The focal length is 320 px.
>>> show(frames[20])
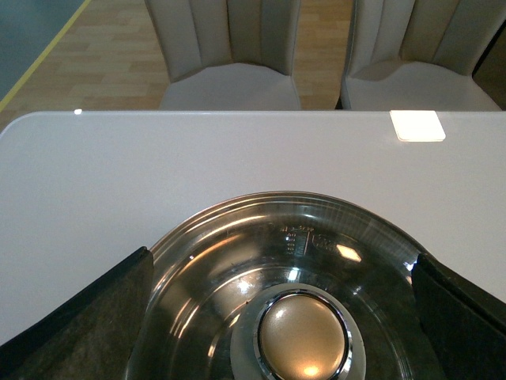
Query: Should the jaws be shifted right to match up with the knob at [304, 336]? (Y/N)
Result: Y
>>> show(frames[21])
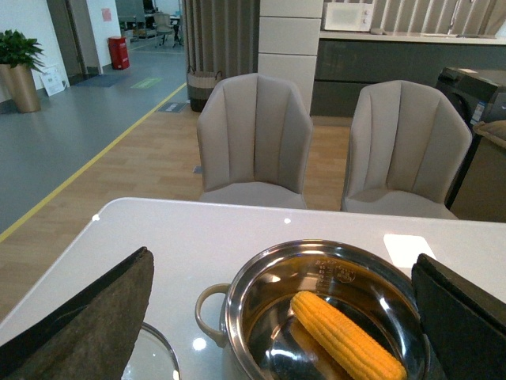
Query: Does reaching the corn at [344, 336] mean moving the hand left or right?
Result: right
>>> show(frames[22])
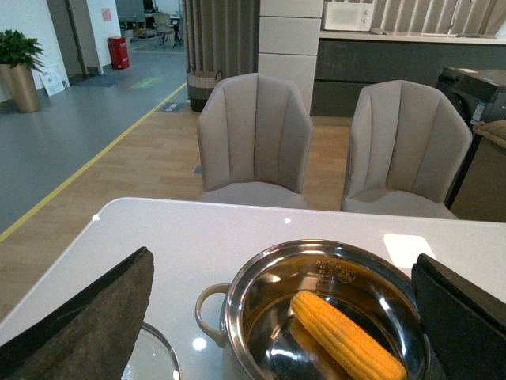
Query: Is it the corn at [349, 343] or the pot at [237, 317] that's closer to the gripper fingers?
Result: the pot
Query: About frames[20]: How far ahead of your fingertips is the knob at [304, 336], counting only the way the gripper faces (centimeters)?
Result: 1.4 centimeters
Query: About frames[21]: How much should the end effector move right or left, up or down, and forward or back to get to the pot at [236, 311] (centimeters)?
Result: left by 2.7 centimeters, down by 22.8 centimeters and forward by 16.9 centimeters
